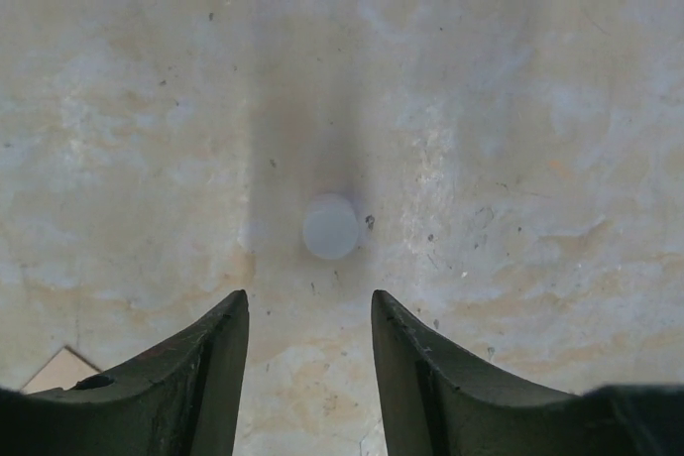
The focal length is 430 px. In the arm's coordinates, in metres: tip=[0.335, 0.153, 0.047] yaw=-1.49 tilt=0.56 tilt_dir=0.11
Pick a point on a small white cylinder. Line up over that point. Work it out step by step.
Small white cylinder: pixel (331, 225)
Going straight down, the gripper lands at: (312, 267)
Gap right in the image ≈ 0.007 m
Gap up in the image ≈ 0.024 m
Image right, in the arm's axes = (cos(yaw), sin(yaw)) = (cos(-1.49), sin(-1.49)) = (0.081, -0.997)
Image up, in the arm's axes = (-sin(yaw), cos(yaw)) = (0.997, 0.081)
Move = gap right × image right + gap up × image up = 0.007 × (0.081, -0.997) + 0.024 × (0.997, 0.081) = (0.024, -0.005) m
Goal = tip + move = (0.335, 0.153) + (0.024, -0.005) = (0.359, 0.148) m
Length of the move = √(0.024² + (-0.005)²) = 0.025 m
Lined up to begin with (within 0.02 m)? 0.025 ≥ 0.02, so no
